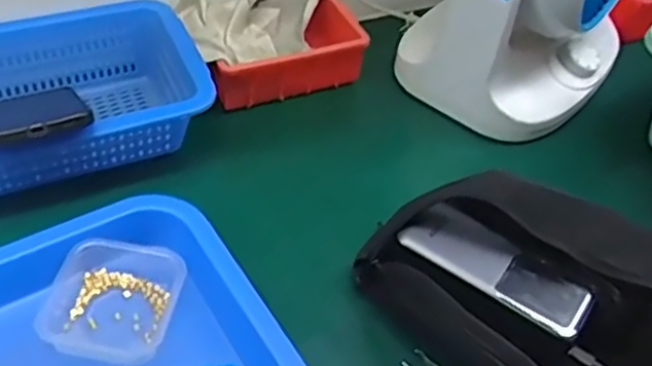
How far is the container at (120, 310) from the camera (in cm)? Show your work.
Opposite edges: (130, 243), (89, 359)
True size ≈ 8.1 cm
Size in pixels = √((130 − 89)² + (359 − 243)²) = 123 px
Focal length ≈ 680 px
Depth = focal length × true size / size in pixels = 680 × 8.1 / 123 = 44.8 cm
